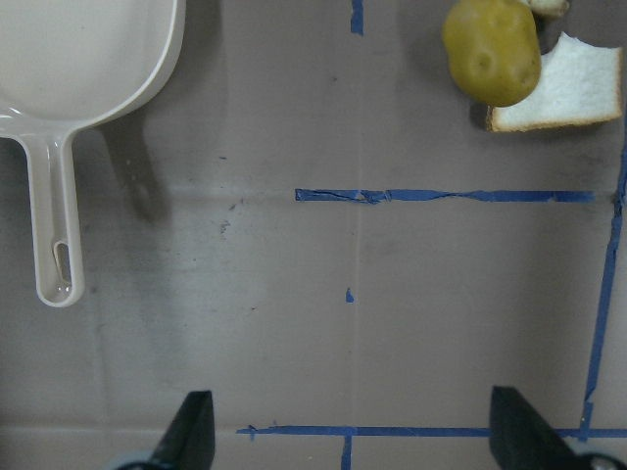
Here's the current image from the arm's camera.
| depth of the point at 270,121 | 394 mm |
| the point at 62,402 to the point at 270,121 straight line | 349 mm |
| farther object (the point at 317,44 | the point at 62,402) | the point at 62,402 |
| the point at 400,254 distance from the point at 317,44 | 196 mm |
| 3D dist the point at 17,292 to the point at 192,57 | 277 mm |
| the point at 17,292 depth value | 432 mm |
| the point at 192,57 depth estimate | 385 mm |
